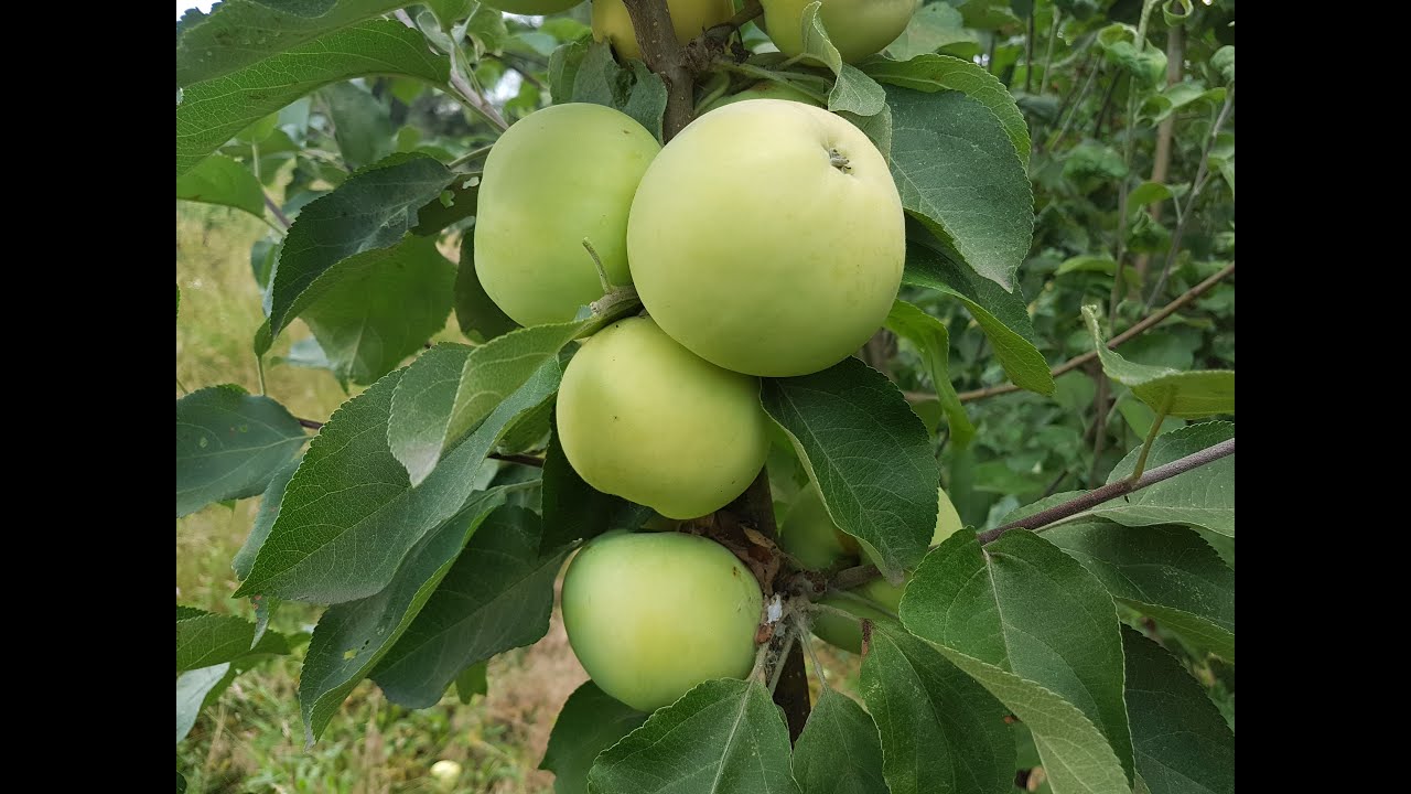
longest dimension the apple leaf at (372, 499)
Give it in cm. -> Roughly 11.2 cm at its longest.
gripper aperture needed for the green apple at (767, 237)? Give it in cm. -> Looks like 6.9 cm.
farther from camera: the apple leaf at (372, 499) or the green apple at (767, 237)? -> The apple leaf is more distant.
